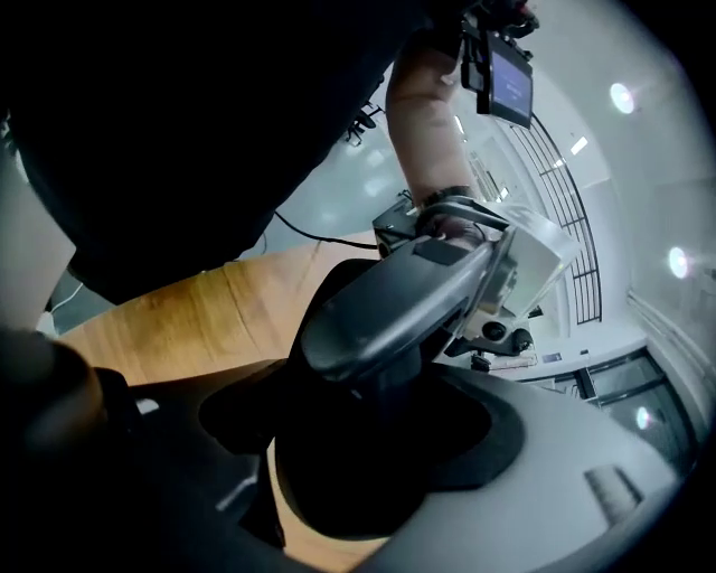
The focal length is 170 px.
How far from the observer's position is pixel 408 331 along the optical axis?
5.7cm

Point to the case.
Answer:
(380,476)

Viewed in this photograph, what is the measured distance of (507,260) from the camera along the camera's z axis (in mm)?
75

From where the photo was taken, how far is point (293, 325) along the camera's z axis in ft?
1.031

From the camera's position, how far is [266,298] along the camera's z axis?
30.2 centimetres

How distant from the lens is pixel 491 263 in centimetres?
7.7

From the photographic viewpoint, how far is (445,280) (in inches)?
2.44
